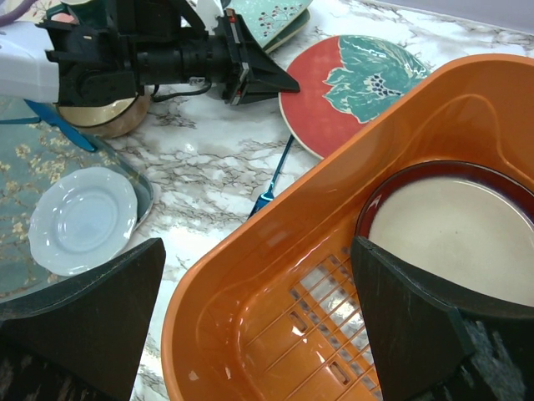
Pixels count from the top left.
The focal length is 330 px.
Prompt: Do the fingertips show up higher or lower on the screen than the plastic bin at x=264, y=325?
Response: Higher.

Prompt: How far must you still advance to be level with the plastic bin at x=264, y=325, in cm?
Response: 4.5 centimeters.

